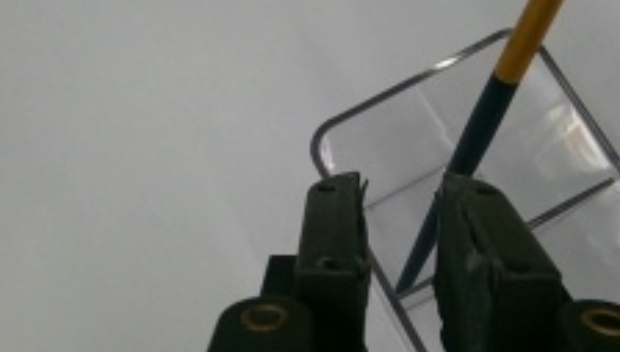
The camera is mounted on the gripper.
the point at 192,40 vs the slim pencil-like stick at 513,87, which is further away the point at 192,40
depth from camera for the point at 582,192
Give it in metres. 0.231 metres
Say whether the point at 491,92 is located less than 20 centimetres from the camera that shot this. yes
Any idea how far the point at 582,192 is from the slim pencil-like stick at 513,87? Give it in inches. 4.2 inches
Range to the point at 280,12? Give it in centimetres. 26.9 centimetres
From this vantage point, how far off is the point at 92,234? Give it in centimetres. 25.2 centimetres
